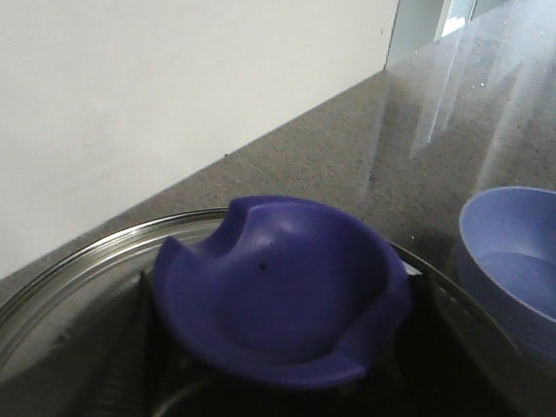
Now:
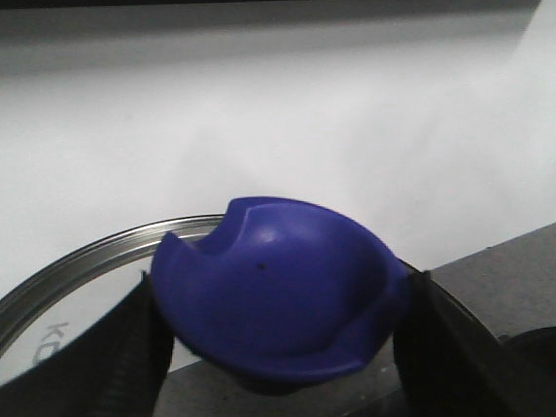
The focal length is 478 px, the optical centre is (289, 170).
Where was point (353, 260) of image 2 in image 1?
moved
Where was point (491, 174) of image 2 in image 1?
[202, 71]
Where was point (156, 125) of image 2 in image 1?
out of view
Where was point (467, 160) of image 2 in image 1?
[162, 55]
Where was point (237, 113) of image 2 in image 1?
out of view
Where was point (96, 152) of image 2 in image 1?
out of view
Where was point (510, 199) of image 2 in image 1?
[236, 99]
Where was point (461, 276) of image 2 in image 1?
[190, 193]
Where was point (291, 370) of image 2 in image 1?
on the gripper
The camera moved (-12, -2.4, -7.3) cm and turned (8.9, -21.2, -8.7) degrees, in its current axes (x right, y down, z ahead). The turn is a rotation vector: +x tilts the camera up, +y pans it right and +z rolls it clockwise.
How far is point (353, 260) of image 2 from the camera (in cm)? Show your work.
Match in image 1: it moved, so can't triangulate
Depth ≈ 12.3 cm
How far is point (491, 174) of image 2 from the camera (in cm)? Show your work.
Match in image 1: (202, 71)
Lens distortion: small
With the camera's turn undone = (202, 71) rotated by (-8.9, 21.2, 8.7) degrees = (391, 148)
Shift in x = 391 − 491 = -100 px
Pixels from centre = 391 − 289 = 102 px
Depth = (focal length × move right − pixels from centre × move ahead) / shift = (478 × (-12) − 102 × (-7.3)) / (-100) = (-5736 − (-744.6)) / (-100) = -4991.4 / (-100) = 49.9 cm
